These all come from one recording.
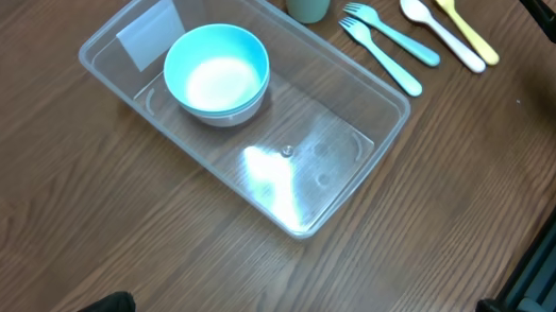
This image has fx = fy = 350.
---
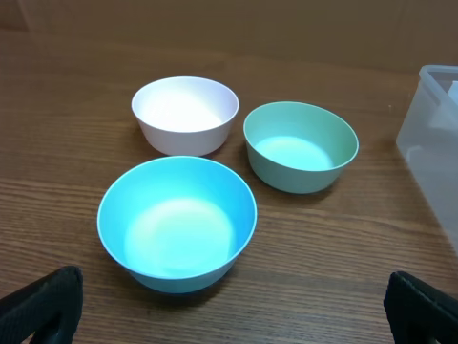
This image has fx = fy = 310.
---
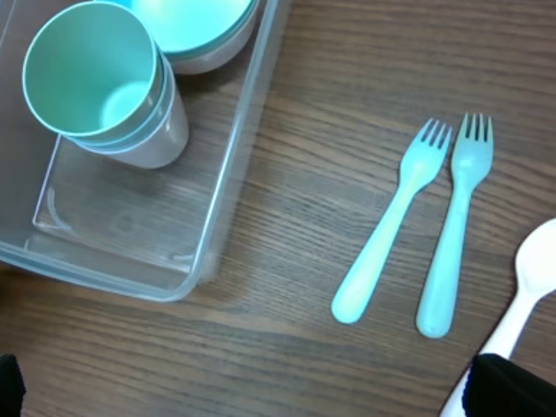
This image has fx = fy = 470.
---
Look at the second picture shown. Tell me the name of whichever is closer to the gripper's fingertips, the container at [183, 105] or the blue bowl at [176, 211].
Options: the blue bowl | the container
the blue bowl

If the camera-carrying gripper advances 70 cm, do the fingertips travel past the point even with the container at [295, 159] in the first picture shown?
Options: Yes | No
Yes

